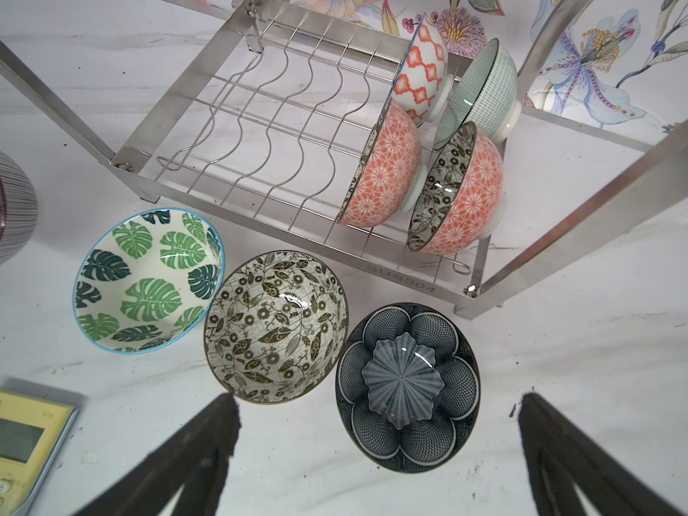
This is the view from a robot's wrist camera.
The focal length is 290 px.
Query: Distance and direction, both horizontal and vertical, from the gripper's aim to the orange lattice bowl seen at (421, 75) (inches)? A rough figure will do.
Result: Correction is 2 inches right and 4 inches up.
Query: Which of the two, the green leaf bowl seen at (149, 276) or the black-white floral bowl seen at (276, 326), is closer to the fingers of the gripper?
Result: The black-white floral bowl.
Query: Before grasping, in my camera's picture, do I need to go up or down to point straight at the pale green bowl seen at (483, 89)?
Result: It's up.
Query: Along the approach direction, how far must the gripper still advance to reach the dark blue bowl seen at (405, 388) (inches)? A rough figure will do.
Result: It's 5 inches.
Query: Estimate how much forward motion is left before the fingertips draw level with the orange lattice bowl seen at (421, 75). Measure in inches. A rough figure will do.
Result: 10 inches ahead.
Query: I need to center on the pale green bowl seen at (483, 89). Shift left or right?
Result: Going by the photo, right.
